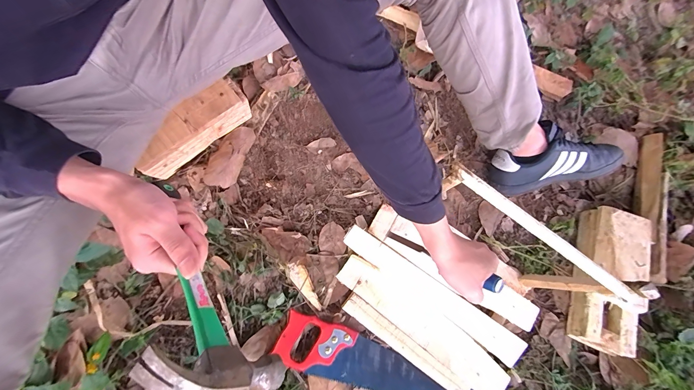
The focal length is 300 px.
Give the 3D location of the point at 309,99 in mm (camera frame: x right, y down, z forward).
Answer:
(-82, -211, 661)

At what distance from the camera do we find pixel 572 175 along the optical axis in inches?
23.93

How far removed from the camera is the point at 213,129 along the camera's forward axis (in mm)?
530

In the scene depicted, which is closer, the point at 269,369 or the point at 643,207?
the point at 269,369

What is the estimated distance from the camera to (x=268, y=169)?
0.622 metres

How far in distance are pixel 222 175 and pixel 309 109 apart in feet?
0.765

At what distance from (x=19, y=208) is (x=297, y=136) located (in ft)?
1.436

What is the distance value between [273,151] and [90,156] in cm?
34.6

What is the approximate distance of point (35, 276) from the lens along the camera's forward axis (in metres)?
0.290

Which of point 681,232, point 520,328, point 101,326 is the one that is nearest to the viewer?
point 101,326

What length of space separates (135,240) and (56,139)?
131 millimetres

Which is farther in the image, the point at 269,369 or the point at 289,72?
the point at 289,72

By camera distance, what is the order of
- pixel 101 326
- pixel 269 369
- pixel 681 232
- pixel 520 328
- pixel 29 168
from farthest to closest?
pixel 681 232 > pixel 520 328 > pixel 101 326 > pixel 29 168 > pixel 269 369

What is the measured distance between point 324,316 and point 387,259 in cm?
15.9

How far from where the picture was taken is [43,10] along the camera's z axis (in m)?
0.231

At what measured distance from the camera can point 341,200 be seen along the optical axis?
624mm

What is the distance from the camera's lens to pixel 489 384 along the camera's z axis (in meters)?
0.525

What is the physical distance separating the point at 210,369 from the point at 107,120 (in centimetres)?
33.9

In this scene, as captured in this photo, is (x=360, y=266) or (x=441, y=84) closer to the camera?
(x=360, y=266)

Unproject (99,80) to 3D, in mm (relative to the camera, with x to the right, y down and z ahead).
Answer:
(-270, -125, 326)

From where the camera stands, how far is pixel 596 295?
21.60 inches

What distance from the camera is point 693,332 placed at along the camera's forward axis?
55.8cm

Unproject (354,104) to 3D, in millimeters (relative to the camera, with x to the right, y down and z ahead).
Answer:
(7, -82, 270)
